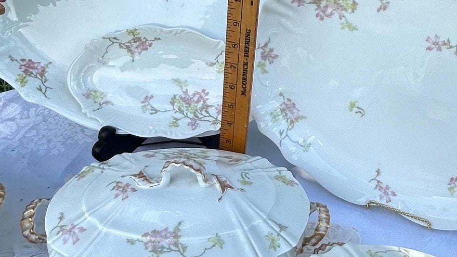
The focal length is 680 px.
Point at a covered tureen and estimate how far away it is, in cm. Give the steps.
Pixel: (176, 224)
Opposite edges: (24, 234), (329, 219)
Size in pixels = √((329 - 24)² + (234 - 219)²) = 305 px
True size ≈ 25.8 cm
Depth = focal length × true size / size in pixels = 680 × 25.8 / 305 = 57.5 cm
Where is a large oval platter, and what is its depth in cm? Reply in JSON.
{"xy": [417, 86], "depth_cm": 75.0}
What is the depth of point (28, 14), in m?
0.847
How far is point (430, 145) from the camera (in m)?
0.759
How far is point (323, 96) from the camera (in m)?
0.791
